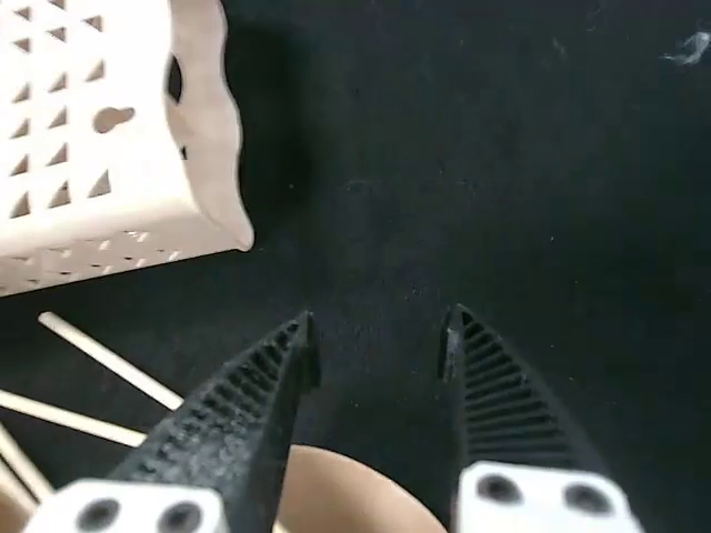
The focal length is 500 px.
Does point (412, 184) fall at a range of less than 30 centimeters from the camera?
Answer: Yes
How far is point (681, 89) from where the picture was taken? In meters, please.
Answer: 0.23 meters, roughly.
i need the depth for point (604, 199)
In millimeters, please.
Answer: 225 millimeters or so.
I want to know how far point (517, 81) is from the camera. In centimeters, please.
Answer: Roughly 25 centimeters from the viewpoint.
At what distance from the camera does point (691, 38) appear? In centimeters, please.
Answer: It's 24 centimeters away.
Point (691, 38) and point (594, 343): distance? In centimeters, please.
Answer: 16 centimeters
